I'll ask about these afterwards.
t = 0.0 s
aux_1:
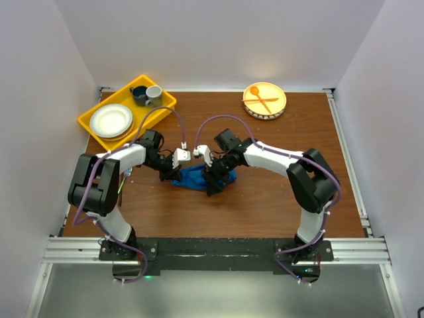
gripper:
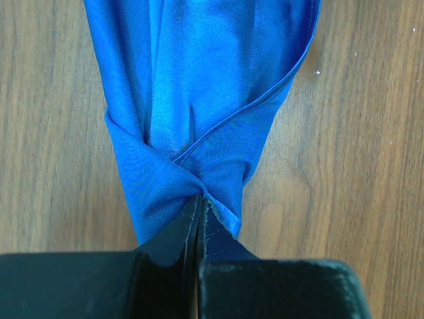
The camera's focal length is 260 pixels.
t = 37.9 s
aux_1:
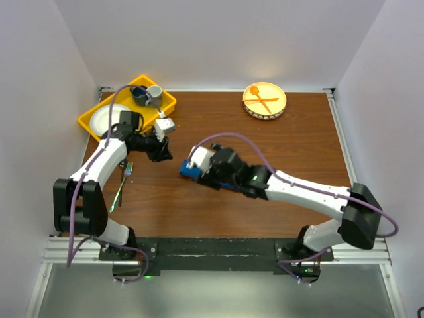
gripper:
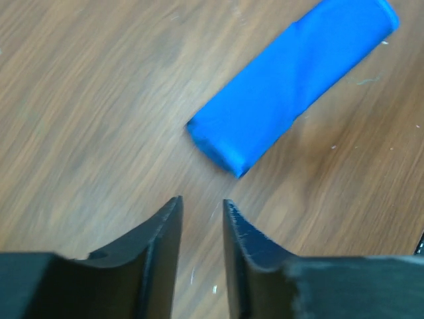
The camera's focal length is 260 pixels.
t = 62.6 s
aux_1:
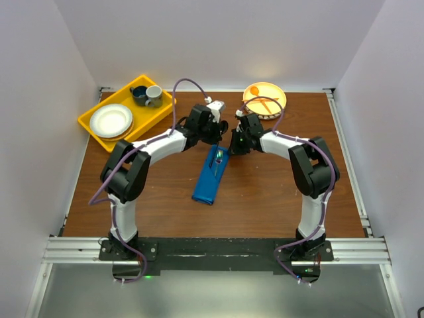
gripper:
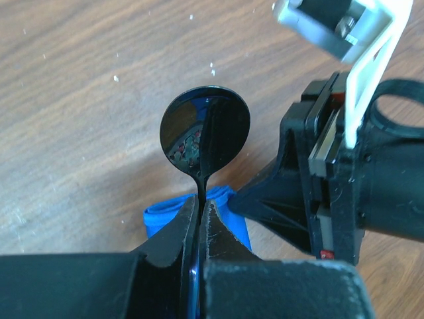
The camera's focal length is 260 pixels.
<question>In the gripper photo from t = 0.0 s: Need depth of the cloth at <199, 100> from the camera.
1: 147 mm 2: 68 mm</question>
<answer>1</answer>
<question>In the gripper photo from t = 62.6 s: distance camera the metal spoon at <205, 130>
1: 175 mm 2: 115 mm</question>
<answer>2</answer>
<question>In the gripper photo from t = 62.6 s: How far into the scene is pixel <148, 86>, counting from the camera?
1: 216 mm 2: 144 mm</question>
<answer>1</answer>
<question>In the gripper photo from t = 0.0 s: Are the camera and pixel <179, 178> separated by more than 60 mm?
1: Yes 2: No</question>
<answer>1</answer>
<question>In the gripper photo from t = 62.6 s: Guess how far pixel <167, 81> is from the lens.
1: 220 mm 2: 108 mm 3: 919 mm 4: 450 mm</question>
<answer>1</answer>
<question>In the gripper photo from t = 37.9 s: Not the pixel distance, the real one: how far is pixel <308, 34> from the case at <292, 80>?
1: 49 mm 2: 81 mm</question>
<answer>1</answer>
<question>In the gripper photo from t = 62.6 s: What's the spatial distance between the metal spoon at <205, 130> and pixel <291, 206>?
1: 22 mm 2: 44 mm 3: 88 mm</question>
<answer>3</answer>
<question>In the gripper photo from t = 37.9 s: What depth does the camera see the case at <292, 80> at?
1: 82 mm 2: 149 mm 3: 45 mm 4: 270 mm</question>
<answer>4</answer>
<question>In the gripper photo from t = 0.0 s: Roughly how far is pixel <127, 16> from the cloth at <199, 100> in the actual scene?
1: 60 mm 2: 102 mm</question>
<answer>1</answer>
